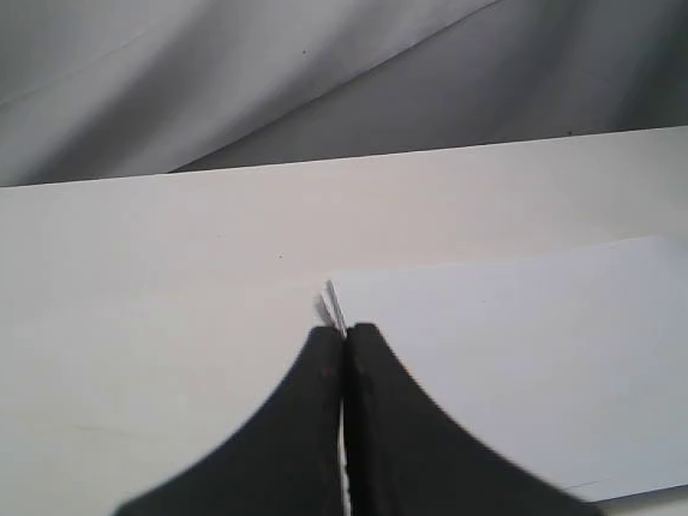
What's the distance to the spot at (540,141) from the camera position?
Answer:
76.0 centimeters
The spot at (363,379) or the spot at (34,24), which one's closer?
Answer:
the spot at (363,379)
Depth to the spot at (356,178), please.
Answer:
67.5 centimeters
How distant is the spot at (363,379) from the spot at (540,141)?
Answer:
73.1 centimeters
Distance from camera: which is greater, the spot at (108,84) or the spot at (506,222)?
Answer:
the spot at (108,84)
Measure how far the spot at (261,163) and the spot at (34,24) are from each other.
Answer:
37.4 centimeters
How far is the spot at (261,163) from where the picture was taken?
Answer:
98.4 centimeters
